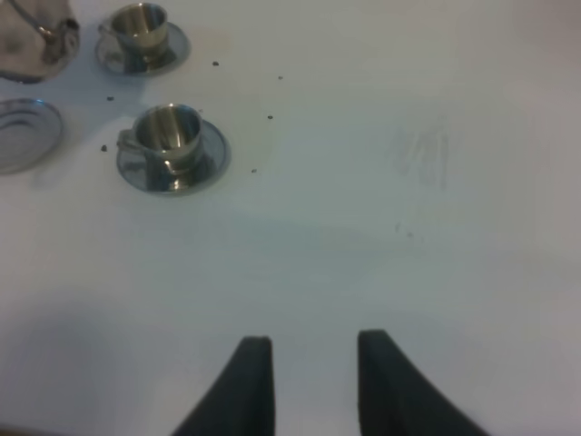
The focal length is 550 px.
**Question:** My hand camera: how far up or down to the teapot from my aim?
**Answer:** 4.4 cm up.

**Question:** I need the approach-axis distance from the fingertips to the teapot.
**Answer:** Approximately 32.8 cm.

**Question:** Would you say the teapot is left or right of the gripper?
**Answer:** Left.

